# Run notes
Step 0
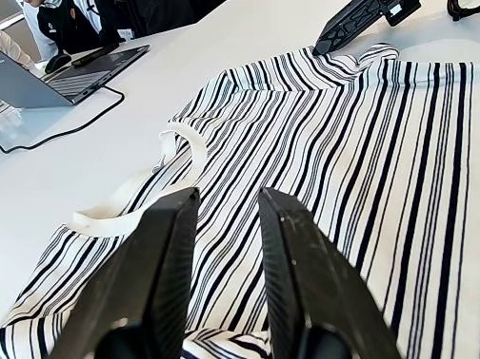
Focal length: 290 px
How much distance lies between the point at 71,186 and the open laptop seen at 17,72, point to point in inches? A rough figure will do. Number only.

13

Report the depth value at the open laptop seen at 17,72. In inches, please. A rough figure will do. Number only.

21

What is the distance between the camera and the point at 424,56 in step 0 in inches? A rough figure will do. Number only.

11

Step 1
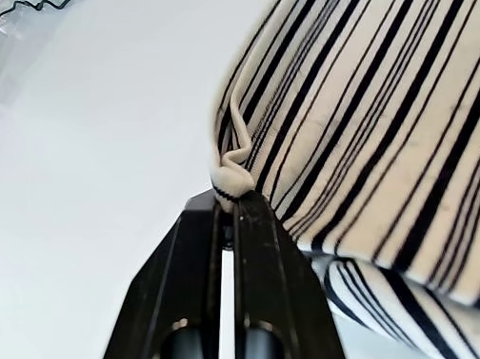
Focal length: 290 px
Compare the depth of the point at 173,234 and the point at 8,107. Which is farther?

point at 8,107

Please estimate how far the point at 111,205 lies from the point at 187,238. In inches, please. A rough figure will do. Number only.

6

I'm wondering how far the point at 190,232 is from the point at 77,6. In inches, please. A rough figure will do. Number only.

20

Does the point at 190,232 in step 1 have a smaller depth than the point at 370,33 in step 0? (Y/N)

Y

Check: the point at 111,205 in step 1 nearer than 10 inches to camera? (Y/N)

Y

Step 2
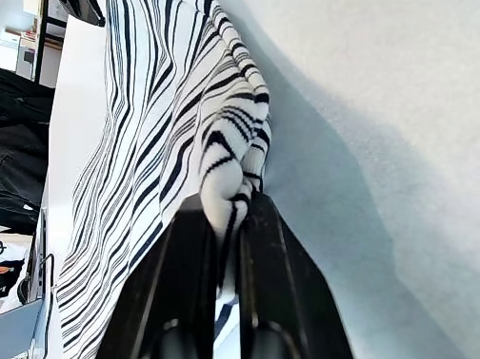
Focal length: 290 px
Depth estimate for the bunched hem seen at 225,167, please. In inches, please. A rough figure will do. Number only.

3

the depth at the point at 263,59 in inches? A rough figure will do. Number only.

5

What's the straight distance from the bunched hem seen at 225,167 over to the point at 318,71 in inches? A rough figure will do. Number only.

2

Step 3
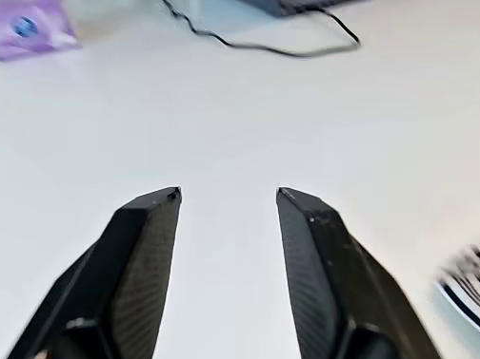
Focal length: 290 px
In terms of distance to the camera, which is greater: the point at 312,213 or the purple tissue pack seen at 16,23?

purple tissue pack seen at 16,23

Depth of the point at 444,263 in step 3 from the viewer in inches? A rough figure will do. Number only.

6

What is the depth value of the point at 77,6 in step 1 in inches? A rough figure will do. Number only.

17

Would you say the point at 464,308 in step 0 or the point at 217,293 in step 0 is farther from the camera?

point at 217,293 in step 0

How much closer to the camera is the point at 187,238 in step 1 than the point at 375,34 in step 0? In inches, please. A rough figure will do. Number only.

12

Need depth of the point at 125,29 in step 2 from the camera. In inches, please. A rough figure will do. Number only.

8

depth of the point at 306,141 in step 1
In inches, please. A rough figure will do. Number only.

5

